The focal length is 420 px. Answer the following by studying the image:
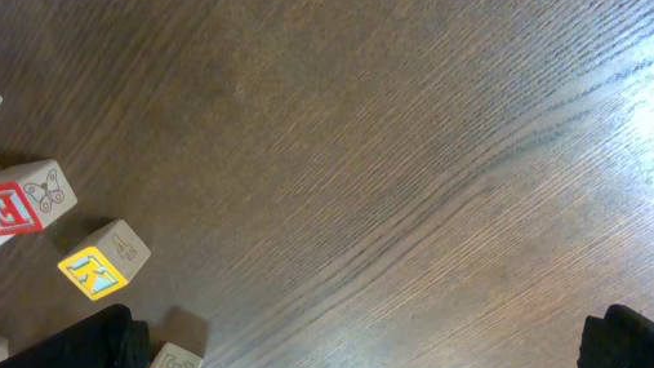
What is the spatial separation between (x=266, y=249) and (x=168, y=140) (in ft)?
0.287

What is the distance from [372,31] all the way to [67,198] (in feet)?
0.648

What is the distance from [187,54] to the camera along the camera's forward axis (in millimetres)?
214

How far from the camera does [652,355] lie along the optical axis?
2.78 inches

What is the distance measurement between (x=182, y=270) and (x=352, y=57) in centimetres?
17.5

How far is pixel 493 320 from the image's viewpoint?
27.5 centimetres

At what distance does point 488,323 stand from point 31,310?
0.320m

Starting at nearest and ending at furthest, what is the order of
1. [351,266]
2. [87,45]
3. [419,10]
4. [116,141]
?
[419,10] < [87,45] < [116,141] < [351,266]

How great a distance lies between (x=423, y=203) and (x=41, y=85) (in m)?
0.219

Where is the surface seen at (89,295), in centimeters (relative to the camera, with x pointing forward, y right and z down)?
(25.1, -14.0, 6.5)

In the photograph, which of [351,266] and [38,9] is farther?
[351,266]

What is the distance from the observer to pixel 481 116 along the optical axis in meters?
0.216

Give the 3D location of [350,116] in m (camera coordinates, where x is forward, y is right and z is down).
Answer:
(0.222, 0.013, -0.036)

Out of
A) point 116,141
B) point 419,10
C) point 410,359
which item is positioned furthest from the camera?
point 410,359

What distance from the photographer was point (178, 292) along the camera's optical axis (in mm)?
286

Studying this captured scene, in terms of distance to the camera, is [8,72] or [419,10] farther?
[8,72]

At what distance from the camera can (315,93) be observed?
0.713ft

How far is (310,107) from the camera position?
0.221 metres

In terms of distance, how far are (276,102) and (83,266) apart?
0.476 ft

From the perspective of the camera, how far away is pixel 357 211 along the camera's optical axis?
0.246 meters

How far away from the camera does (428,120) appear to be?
0.717 feet

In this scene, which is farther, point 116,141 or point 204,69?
point 116,141

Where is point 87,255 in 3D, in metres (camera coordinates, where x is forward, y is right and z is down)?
(0.238, -0.134, 0.040)
